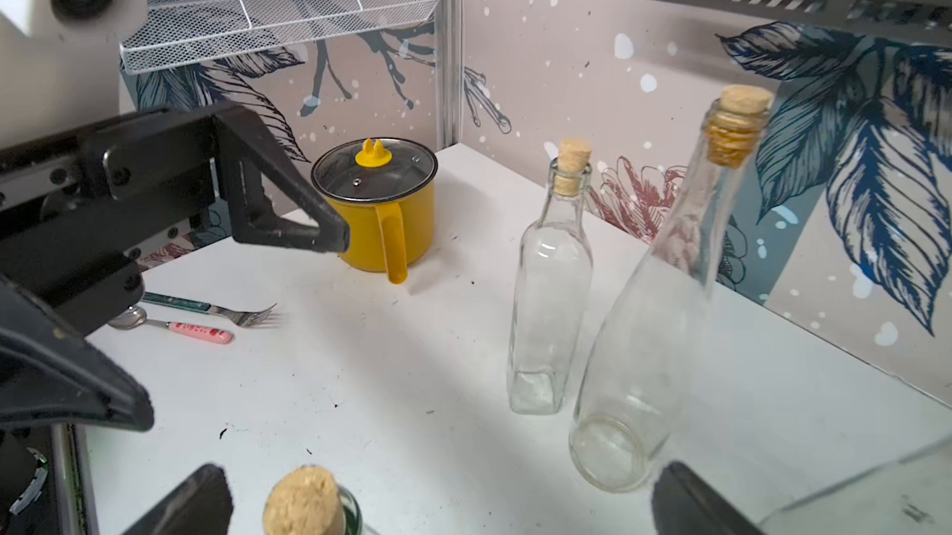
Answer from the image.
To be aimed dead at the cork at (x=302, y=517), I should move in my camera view down.
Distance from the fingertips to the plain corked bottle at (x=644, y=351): 0.229 m.
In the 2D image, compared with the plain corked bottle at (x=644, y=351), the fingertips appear lower.
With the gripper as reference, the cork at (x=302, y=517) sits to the left.
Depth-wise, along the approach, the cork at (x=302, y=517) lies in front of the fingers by 0.015 m.
